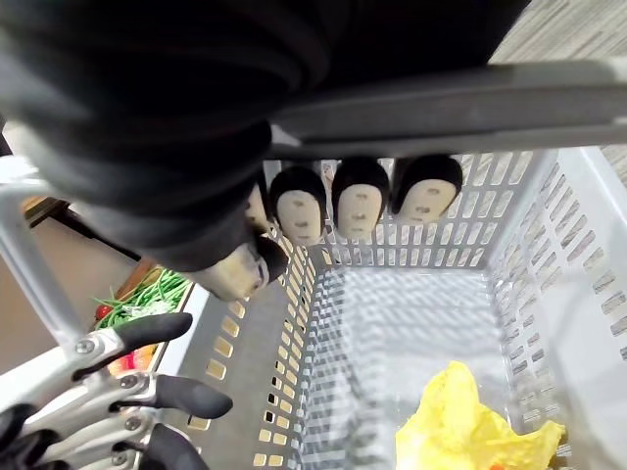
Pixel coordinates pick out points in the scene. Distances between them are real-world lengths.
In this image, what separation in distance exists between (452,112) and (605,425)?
242mm

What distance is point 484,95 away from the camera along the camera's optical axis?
0.065 meters

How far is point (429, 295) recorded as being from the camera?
37.6 cm

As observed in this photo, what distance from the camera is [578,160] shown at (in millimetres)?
209

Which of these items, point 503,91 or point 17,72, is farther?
point 503,91

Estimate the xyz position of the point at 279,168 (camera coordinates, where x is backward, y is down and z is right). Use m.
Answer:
(-0.091, -0.024, -0.008)

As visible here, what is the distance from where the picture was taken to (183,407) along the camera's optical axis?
0.154 m

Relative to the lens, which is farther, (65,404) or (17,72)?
(65,404)

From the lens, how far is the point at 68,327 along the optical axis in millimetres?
143

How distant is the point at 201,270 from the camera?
0.080 m

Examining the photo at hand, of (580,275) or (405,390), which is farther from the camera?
(405,390)

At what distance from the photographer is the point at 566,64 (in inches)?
2.53

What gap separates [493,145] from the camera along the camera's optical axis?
0.251 feet

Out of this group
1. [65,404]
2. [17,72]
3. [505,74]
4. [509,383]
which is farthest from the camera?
[509,383]

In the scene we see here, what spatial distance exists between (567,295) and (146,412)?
0.297m

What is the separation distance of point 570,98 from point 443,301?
1.111ft

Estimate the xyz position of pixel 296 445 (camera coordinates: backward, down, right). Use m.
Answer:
(-0.320, 0.215, -0.010)

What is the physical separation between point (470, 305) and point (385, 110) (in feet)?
1.165

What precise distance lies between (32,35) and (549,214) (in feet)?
1.043

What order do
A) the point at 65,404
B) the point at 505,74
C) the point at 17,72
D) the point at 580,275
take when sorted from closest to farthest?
the point at 17,72 < the point at 505,74 < the point at 65,404 < the point at 580,275

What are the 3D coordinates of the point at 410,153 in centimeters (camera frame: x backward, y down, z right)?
(-8.0, -2.5, 2.8)

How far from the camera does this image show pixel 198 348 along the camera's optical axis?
19.7 centimetres

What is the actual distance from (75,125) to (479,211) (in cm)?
33.7
